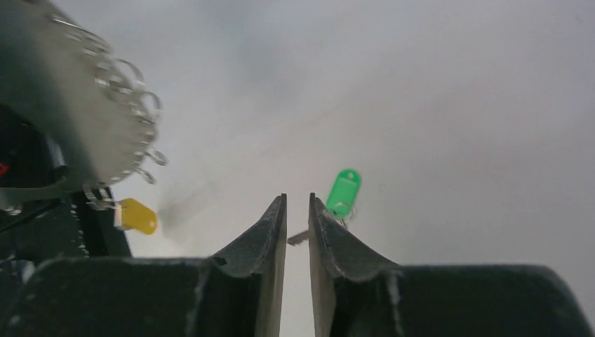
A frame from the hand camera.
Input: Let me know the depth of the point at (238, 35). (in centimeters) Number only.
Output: 36.6
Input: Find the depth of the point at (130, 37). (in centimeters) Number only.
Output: 38.0
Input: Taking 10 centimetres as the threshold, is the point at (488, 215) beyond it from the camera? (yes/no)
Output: yes
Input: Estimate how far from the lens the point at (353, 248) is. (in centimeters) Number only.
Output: 8.5
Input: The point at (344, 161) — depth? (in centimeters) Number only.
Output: 29.4
